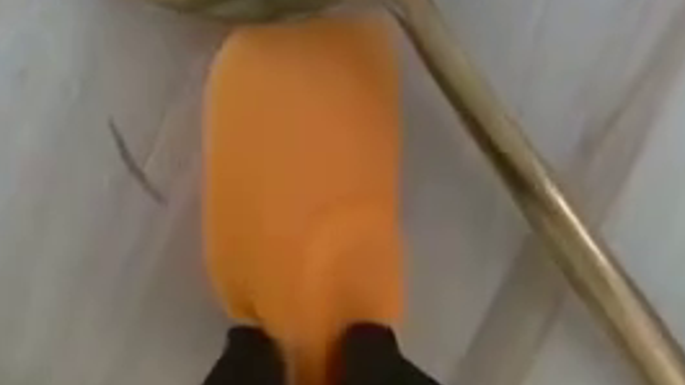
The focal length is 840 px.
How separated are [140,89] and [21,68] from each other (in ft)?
0.051

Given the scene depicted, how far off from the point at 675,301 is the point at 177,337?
0.237 feet

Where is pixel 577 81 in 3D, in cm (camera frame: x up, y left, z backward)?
(1.5, -3.2, -12.0)

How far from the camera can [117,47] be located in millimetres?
106

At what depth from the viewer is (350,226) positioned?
0.355 feet

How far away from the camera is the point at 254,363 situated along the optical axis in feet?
0.303

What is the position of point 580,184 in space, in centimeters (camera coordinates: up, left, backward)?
(0.1, -3.3, -12.3)

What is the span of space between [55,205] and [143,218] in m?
0.012

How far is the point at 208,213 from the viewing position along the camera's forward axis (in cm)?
10.7

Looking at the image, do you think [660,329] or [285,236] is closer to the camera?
[285,236]

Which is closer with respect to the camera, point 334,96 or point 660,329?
point 334,96

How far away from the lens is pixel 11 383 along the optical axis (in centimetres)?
10.9

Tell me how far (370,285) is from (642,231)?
42 mm

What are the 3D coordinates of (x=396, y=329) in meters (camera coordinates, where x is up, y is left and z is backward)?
(-0.018, -0.007, -0.112)

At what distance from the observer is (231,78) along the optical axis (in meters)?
0.105

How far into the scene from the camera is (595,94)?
0.121 metres

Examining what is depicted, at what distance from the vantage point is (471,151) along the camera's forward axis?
4.66 inches

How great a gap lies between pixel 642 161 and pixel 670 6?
0.84 inches

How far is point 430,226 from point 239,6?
0.041 metres

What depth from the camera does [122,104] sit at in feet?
0.353

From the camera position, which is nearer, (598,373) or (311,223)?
(311,223)
